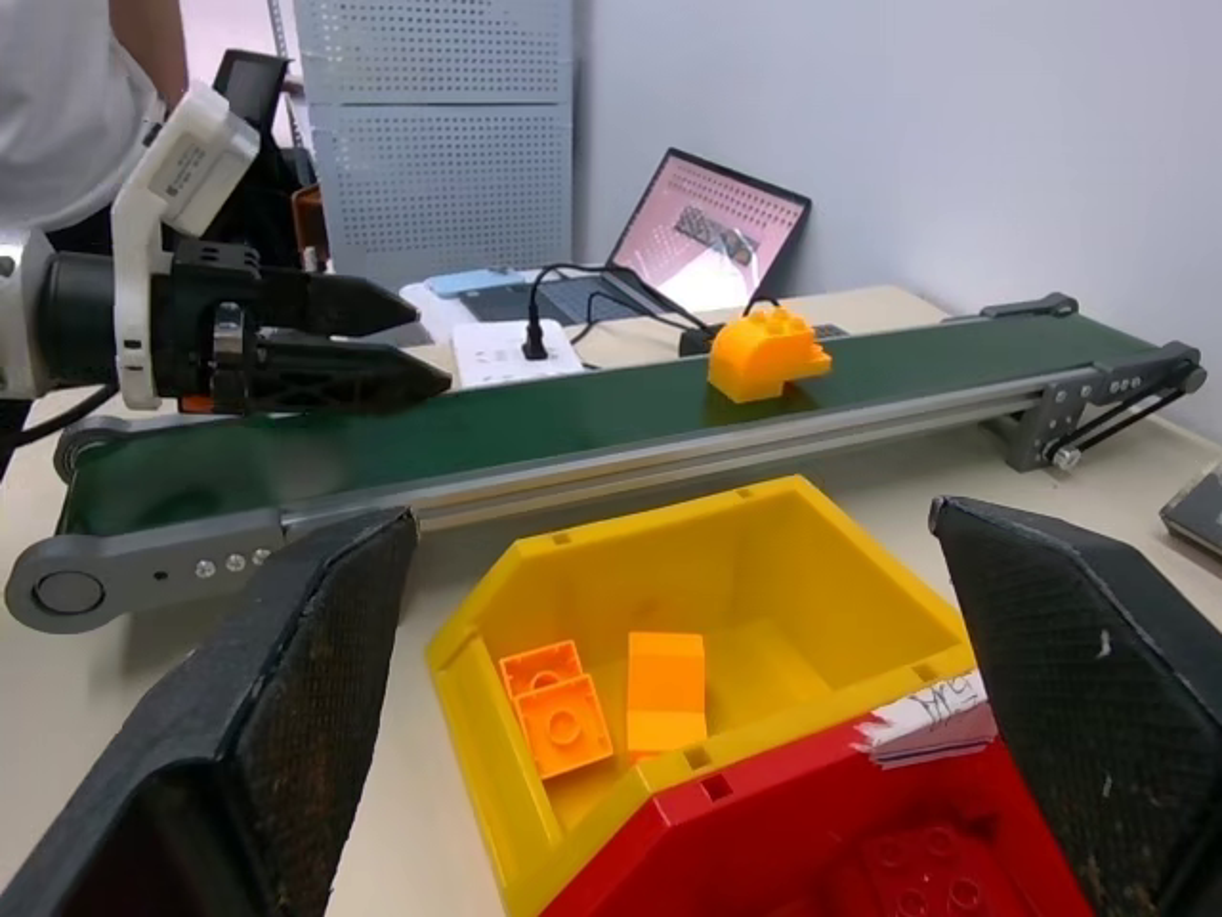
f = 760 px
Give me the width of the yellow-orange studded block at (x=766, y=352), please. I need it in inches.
2.4
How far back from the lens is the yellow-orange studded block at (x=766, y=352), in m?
0.403
